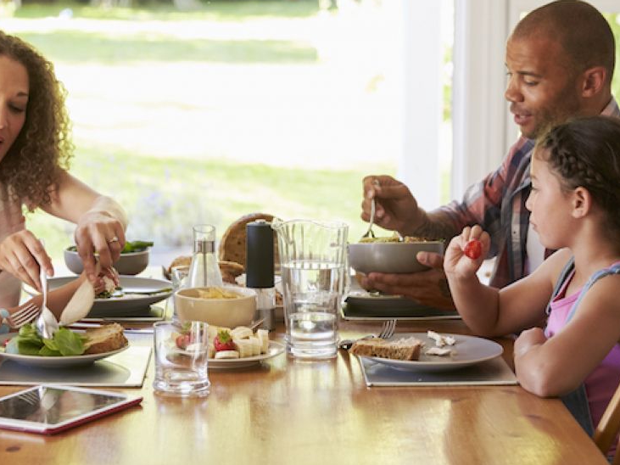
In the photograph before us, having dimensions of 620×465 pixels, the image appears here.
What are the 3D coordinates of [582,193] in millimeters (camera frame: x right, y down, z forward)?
(397, -58, 1774)

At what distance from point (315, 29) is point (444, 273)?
5.60 metres

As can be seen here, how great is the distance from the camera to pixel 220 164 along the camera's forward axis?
7107 mm

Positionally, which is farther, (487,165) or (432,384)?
(487,165)

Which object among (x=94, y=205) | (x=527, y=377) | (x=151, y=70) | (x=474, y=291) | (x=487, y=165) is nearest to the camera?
(x=527, y=377)

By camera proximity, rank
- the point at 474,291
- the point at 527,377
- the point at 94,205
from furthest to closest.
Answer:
1. the point at 94,205
2. the point at 474,291
3. the point at 527,377

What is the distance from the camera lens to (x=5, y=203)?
2412 mm

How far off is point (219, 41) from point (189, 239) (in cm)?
304

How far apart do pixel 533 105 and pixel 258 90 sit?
518 centimetres

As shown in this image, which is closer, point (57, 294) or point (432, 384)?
point (432, 384)

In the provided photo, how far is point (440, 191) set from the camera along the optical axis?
12.2ft

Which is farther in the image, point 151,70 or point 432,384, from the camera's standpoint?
point 151,70

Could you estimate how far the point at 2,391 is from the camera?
1.59 metres

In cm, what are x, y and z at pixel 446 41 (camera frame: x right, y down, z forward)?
(42, -58, 367)

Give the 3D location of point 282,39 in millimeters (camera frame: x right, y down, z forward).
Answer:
(-177, -1223, 7584)

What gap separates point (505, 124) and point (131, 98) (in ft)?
13.5

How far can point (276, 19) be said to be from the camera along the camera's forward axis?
7641 mm

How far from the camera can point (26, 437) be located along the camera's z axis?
140 centimetres

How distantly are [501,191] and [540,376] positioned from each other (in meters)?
1.13

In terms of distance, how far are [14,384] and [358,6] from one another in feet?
16.9

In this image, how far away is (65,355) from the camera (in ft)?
5.53

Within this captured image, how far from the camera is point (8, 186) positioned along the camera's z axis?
95.9 inches

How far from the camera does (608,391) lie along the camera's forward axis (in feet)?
5.66
